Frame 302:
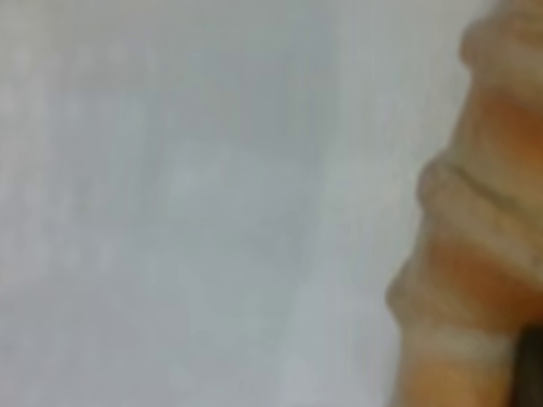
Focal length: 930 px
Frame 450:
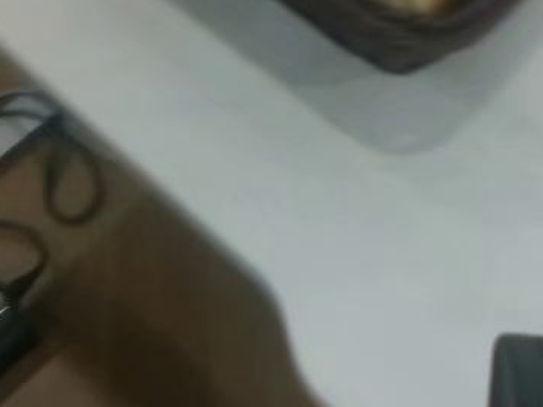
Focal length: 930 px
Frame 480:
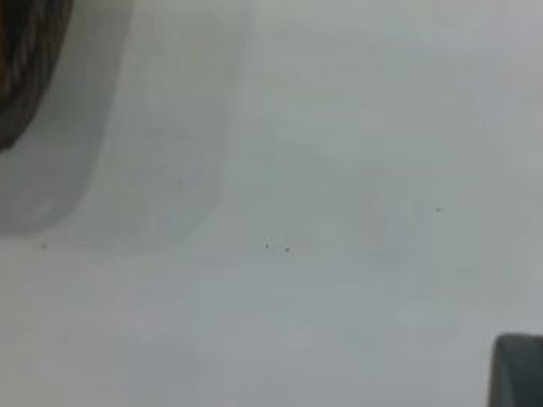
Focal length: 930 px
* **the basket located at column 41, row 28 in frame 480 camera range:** 15.0 inches
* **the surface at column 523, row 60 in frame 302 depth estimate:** 4.6 inches
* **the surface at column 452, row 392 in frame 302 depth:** 4.7 inches
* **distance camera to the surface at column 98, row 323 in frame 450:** 52.3 inches
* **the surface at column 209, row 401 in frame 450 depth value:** 50.5 inches
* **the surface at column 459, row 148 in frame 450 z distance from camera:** 18.6 inches
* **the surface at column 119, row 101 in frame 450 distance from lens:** 18.8 inches
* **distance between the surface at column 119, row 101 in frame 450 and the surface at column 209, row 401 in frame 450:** 34.1 inches
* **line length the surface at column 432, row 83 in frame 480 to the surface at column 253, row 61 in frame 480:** 3.7 inches
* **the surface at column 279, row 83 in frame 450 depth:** 19.1 inches
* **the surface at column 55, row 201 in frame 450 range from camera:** 55.3 inches
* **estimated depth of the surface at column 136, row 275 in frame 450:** 53.4 inches
